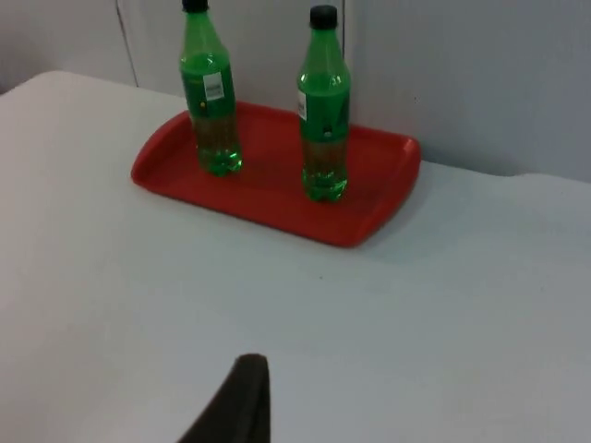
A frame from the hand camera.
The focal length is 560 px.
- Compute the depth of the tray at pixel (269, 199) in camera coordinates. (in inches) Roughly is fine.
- 29 in
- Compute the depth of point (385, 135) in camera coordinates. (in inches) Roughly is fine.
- 33 in
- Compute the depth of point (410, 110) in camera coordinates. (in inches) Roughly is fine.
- 31 in
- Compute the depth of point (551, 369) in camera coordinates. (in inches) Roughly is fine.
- 21 in
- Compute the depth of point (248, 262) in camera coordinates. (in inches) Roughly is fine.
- 26 in
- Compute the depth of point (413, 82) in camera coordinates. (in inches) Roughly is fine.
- 30 in
